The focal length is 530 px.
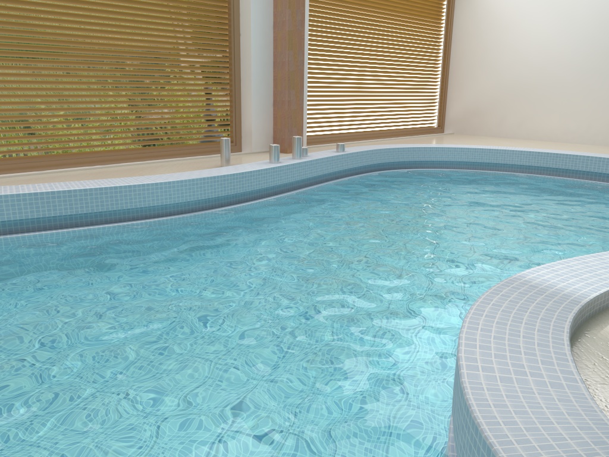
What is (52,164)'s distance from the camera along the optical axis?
554 cm

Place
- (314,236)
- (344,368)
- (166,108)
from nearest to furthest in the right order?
(344,368), (314,236), (166,108)

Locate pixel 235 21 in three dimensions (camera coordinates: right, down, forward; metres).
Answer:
(-0.89, -2.67, 6.81)

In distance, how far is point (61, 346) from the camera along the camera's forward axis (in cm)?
238

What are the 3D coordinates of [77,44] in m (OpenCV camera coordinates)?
(-2.47, -2.01, 5.75)

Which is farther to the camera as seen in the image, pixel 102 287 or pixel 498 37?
pixel 498 37

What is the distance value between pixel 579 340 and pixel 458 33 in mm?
9643

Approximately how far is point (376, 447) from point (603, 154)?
673cm

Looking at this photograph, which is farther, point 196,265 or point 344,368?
point 196,265

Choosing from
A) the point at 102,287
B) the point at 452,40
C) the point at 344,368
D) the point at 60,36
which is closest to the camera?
the point at 344,368

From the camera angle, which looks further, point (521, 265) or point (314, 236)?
point (314, 236)

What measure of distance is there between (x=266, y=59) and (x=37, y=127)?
8971mm

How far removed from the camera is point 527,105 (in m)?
9.69

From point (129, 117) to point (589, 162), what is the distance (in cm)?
1223

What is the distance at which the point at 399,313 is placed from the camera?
2784 millimetres

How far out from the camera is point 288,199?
5567mm

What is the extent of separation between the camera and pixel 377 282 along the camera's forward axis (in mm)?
3222

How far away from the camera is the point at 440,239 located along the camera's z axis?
13.7 ft

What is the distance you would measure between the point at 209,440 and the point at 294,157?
4.58 m

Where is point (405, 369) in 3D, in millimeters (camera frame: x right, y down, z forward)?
(427, 598, 2234)

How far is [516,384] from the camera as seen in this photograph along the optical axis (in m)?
1.51

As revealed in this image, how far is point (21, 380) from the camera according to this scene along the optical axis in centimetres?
210

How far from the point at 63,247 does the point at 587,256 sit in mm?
3371
